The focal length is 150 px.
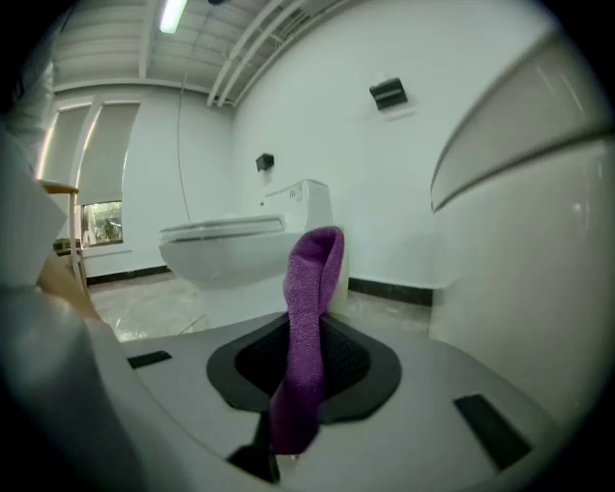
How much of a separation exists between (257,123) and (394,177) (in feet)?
5.587

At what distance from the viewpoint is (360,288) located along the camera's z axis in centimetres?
83.5

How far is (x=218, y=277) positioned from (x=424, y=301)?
35.90 inches

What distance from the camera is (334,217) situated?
91.3cm

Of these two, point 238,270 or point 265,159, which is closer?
point 238,270

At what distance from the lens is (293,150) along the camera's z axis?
1.063 m

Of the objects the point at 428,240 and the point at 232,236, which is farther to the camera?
the point at 428,240

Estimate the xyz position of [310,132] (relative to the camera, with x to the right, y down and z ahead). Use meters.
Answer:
(0.025, -0.838, 0.915)

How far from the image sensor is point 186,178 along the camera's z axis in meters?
1.602

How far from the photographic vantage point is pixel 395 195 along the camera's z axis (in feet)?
2.099

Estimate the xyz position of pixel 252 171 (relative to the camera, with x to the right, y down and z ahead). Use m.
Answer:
(-0.647, -0.881, 1.549)

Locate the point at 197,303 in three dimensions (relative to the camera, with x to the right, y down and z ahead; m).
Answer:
(-0.725, 0.380, 0.794)

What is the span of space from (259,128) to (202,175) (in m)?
1.125

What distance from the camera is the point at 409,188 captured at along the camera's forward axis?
1.933 ft

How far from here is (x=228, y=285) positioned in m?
0.487

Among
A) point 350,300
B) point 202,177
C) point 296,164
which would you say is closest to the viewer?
point 350,300

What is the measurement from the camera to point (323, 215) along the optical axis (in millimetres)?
680

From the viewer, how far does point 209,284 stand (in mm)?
450

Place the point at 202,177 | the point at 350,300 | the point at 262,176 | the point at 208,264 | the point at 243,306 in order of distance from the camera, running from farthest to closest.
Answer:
the point at 202,177, the point at 262,176, the point at 350,300, the point at 243,306, the point at 208,264

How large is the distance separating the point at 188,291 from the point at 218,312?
32.10 inches

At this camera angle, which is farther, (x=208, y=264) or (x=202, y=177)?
(x=202, y=177)

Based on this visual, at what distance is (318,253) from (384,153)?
32.18 inches

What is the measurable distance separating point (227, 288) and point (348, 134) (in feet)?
3.366
